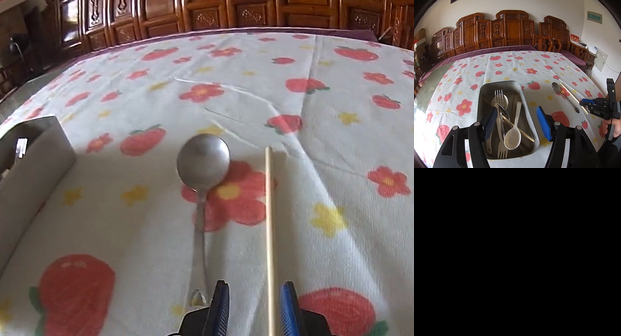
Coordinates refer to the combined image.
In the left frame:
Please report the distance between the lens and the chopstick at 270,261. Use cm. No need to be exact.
~14 centimeters
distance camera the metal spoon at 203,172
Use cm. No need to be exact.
~21 centimeters
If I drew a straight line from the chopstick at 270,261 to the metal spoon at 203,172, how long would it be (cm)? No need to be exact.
~9 centimeters
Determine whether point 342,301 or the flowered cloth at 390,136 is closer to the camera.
point 342,301
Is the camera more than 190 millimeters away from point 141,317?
no
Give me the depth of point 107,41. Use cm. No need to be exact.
~143 centimeters
